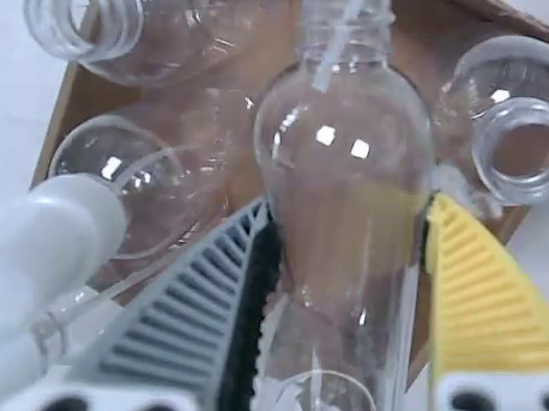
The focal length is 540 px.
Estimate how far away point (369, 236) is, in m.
0.118
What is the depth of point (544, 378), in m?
0.078
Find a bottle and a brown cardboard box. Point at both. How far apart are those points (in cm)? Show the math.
Bottle: at (344, 153), depth: about 11.5 cm
Brown cardboard box: at (438, 16), depth: about 20.2 cm
Gap across the image: about 6.0 cm
Depth gap = 20.2 - 11.5 = 8.7 cm
Total distance = sqrt(gap across the image^2 + depth gap^2) = sqrt(6.0^2 + 8.7^2) = 10.6 cm
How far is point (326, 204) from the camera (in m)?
0.116
